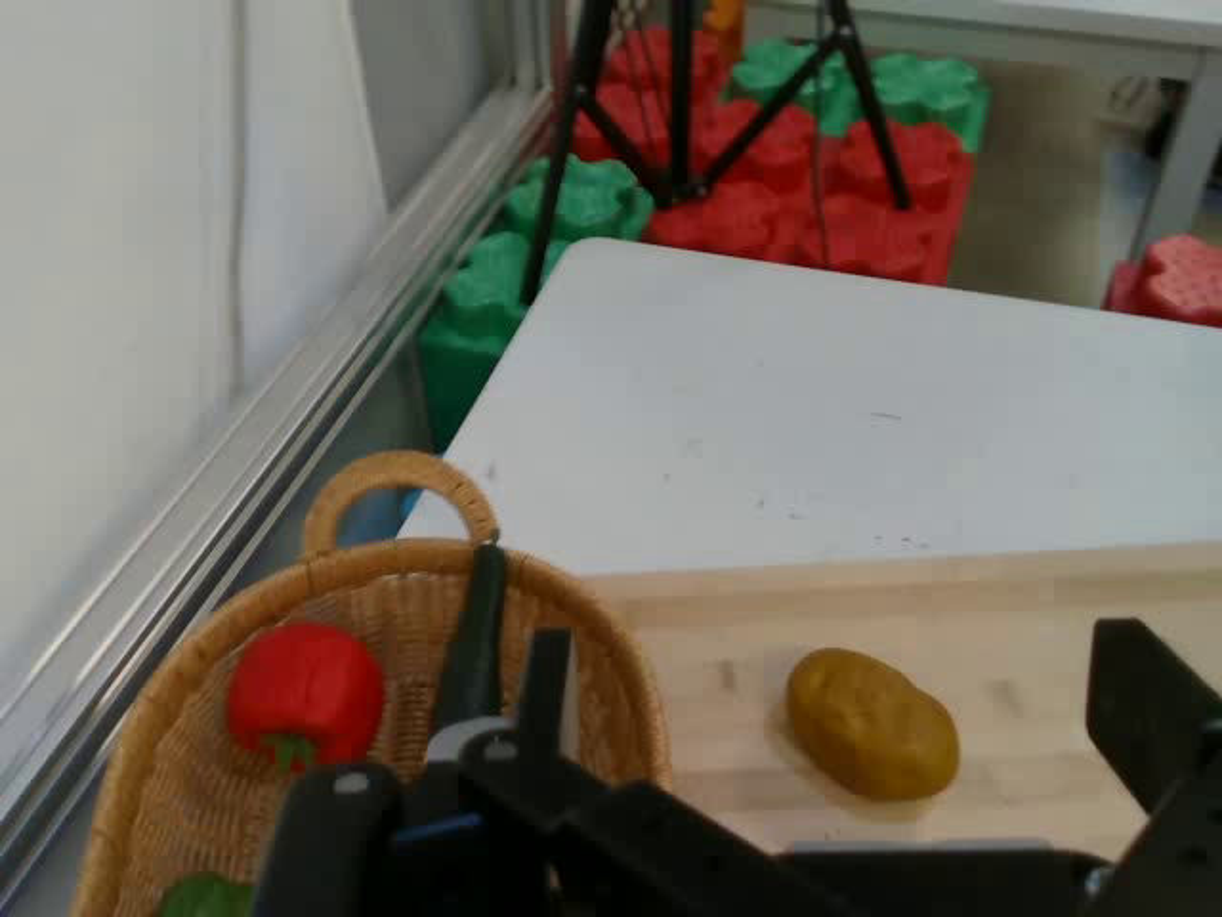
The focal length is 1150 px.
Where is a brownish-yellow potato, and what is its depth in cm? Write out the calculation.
Position in the image: (884, 740)
Opposite edges: (834, 776), (907, 678)
Size in the image = sqrt((907 - 834)^2 + (776 - 678)^2) = 122 px
Real size ≈ 6.3 cm
Depth = focal length * real size / size in the image = 1150 * 6.3 / 122 = 59.4 cm
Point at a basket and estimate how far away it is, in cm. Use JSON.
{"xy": [188, 803], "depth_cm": 58.7}
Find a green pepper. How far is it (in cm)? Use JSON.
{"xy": [205, 887], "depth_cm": 50.3}
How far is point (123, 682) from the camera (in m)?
0.700
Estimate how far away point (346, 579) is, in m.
0.642
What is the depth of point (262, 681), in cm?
58.1
